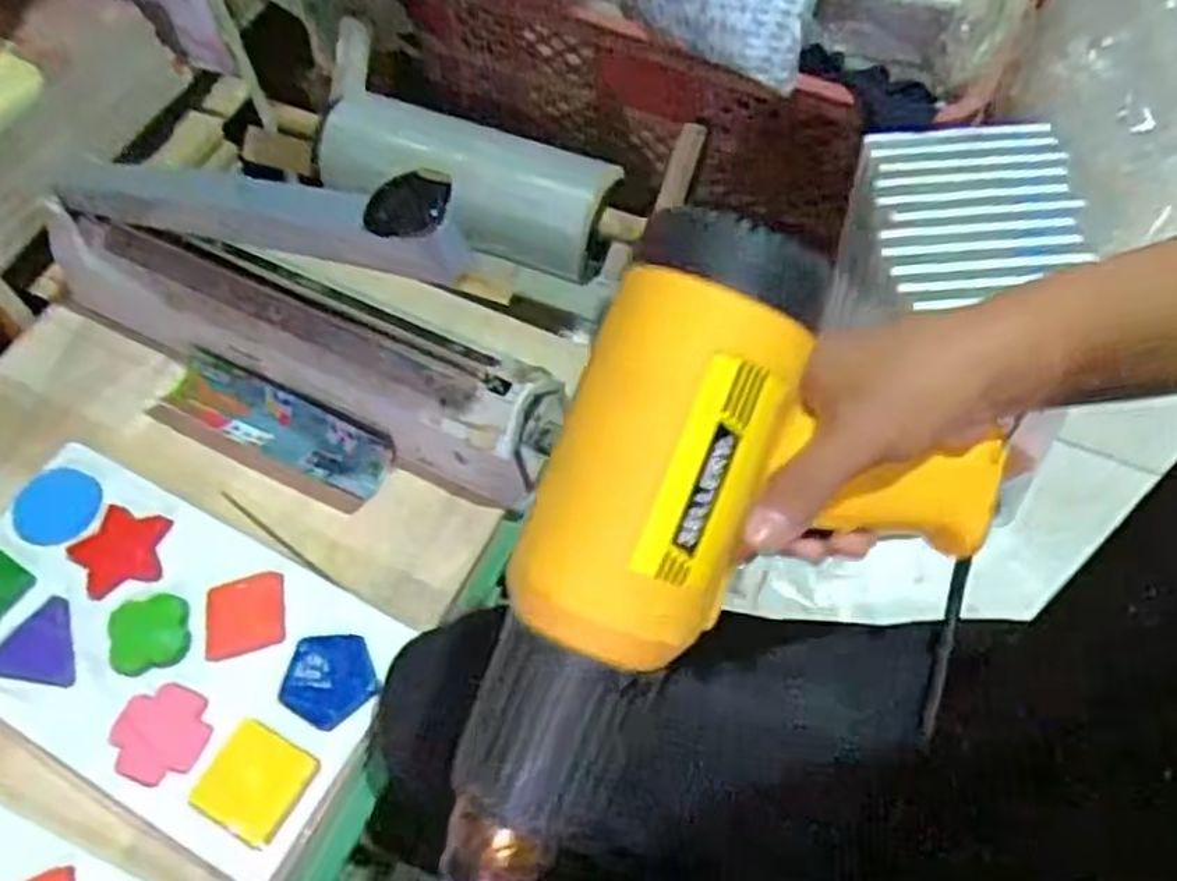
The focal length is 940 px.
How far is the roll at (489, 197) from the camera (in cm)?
88.9
